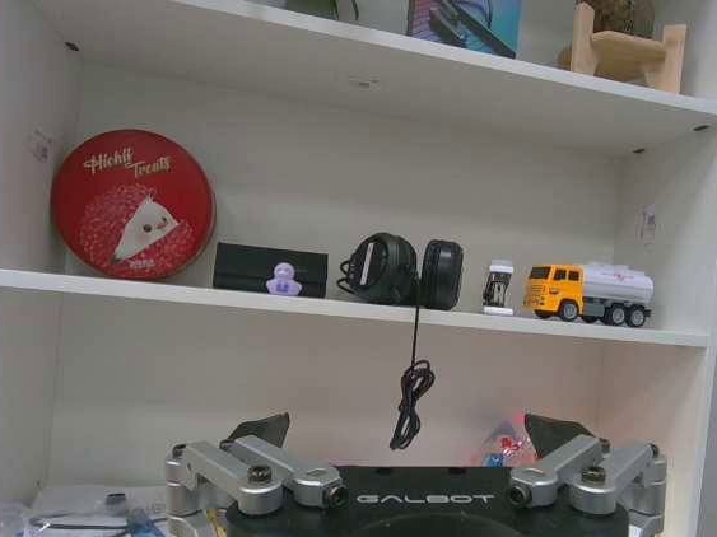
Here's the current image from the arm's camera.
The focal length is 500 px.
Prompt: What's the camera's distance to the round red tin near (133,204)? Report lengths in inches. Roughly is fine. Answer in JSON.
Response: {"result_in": 28}

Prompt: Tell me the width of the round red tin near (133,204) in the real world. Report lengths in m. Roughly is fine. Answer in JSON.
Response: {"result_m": 0.22}

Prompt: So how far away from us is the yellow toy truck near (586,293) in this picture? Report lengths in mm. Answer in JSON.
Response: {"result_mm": 769}

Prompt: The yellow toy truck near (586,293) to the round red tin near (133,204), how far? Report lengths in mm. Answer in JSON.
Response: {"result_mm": 685}

